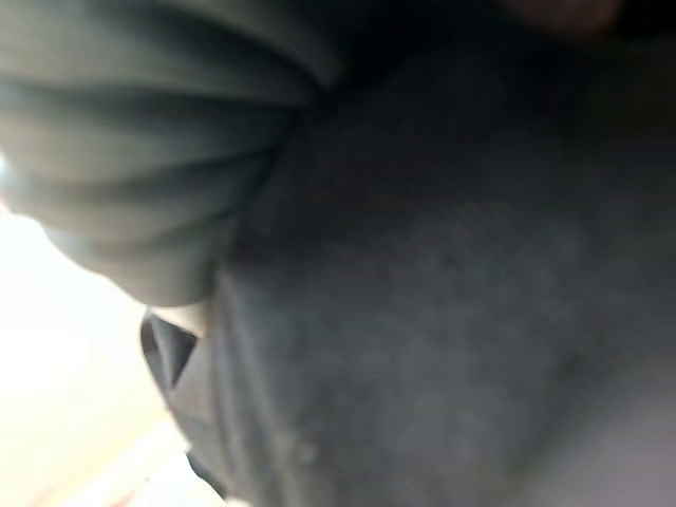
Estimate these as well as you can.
Measure pixel 386,230 to pixel 311,358, straight line. Give it in cm.
Answer:
3.2 centimetres
Find the depth of pixel 489,424. Give it in cm.
Answer:
8.5 centimetres
How far back from the lens is pixel 355,136, in cm?
Answer:
7.3 centimetres
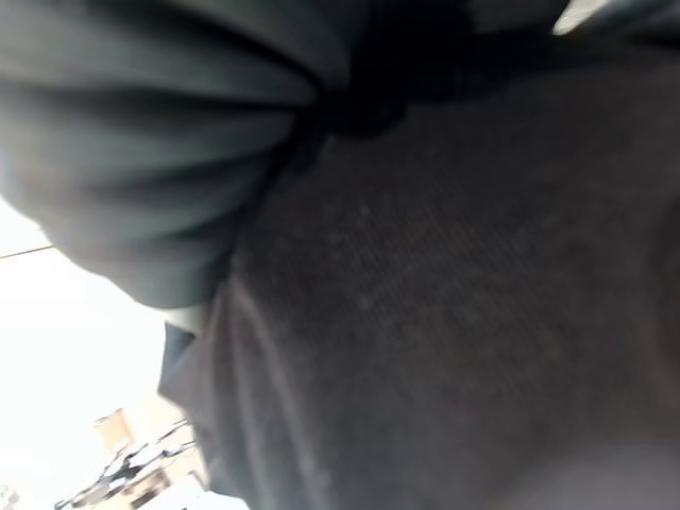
Measure pixel 564,135 to pixel 673,129, straight line. Give it in cm.
Answer:
2.4 centimetres
Find the depth of pixel 45,170. Give it in cm.
Answer:
6.3 centimetres
How far back from the lens is pixel 575,464, in cm?
Answer:
6.0 centimetres
